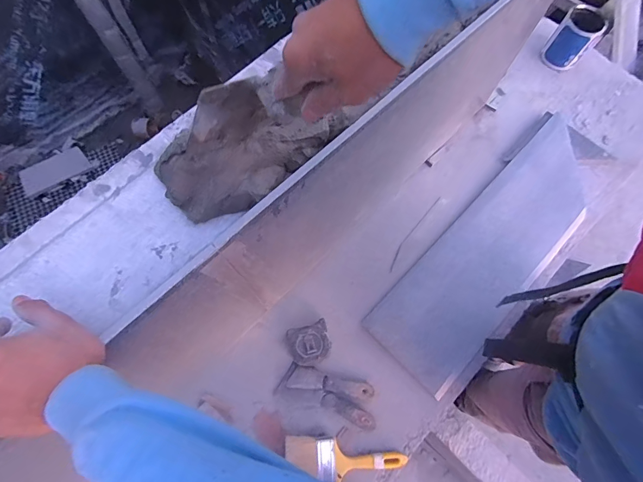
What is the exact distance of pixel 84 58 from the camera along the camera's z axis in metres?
1.50

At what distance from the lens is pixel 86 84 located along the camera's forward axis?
5.221ft

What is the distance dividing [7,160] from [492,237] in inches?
76.52

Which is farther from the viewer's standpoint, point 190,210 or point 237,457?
point 190,210

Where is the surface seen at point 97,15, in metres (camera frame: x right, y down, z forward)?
(-0.766, -0.771, 1.216)

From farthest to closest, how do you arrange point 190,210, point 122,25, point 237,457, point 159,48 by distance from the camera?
point 159,48 → point 122,25 → point 190,210 → point 237,457

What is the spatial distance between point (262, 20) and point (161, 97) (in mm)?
824

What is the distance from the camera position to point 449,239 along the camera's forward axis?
0.83 meters

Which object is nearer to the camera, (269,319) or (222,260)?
(222,260)

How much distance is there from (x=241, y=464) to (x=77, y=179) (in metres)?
1.77

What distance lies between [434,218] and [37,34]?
158.7cm

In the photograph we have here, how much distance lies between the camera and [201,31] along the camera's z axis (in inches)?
66.19

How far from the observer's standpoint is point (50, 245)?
0.41 m

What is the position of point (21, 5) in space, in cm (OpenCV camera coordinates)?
(-104.6, -82.3, 124.0)

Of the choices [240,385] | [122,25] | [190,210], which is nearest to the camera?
[190,210]

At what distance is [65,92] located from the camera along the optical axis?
154.7cm

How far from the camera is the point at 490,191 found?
0.89 m

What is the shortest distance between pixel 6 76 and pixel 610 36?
2814mm

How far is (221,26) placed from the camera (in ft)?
4.81

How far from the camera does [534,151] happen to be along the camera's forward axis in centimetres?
93.0

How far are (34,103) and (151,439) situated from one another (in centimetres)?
178.4

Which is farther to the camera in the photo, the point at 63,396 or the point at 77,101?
the point at 77,101

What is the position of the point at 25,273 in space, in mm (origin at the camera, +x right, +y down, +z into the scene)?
(-331, 37, 397)
